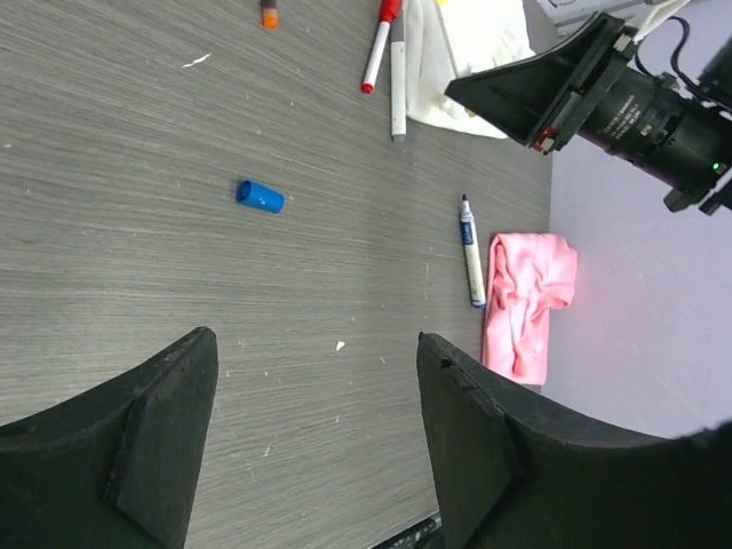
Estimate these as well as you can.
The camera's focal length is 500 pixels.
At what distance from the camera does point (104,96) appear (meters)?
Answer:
0.256 meters
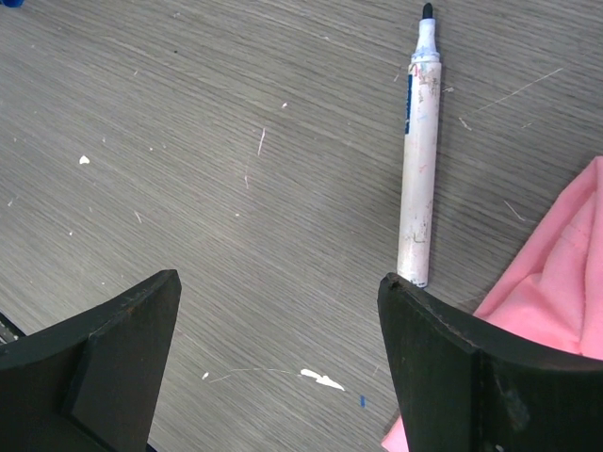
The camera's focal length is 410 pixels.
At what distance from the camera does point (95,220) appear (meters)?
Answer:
0.307 meters
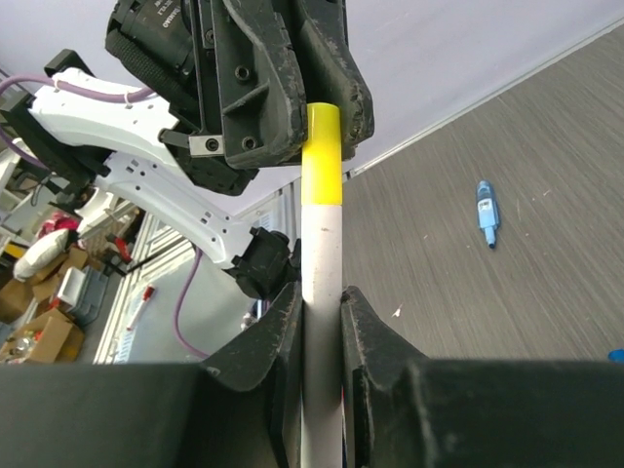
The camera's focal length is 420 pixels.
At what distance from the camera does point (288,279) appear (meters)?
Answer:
0.625 meters
